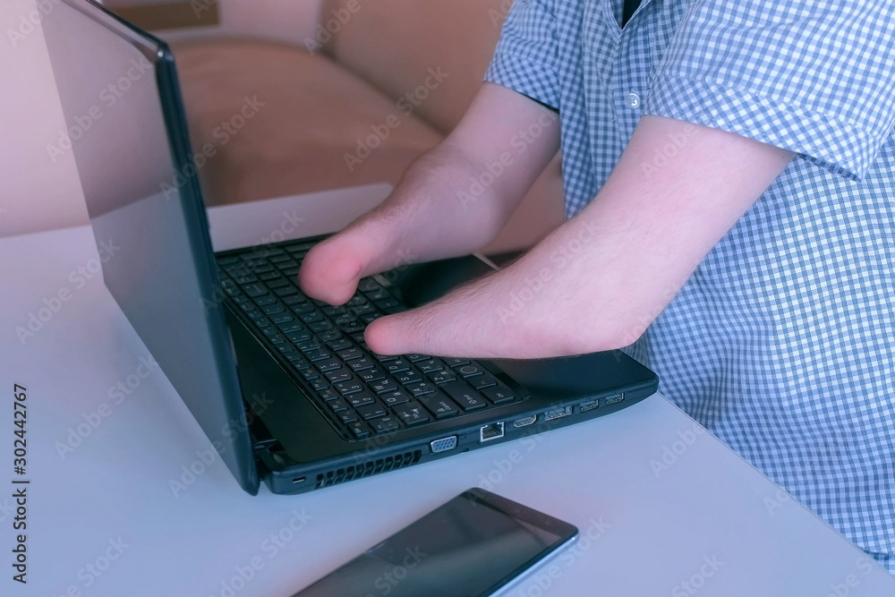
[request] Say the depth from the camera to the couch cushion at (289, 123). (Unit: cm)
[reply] 171.5 cm
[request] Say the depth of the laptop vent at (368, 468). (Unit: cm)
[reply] 79.6 cm
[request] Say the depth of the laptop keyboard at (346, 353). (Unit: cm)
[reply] 88.9 cm
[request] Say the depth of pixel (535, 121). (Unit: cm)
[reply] 118.3 cm
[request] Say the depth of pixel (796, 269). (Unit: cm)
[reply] 97.8 cm
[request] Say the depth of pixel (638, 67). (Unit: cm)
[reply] 105.7 cm
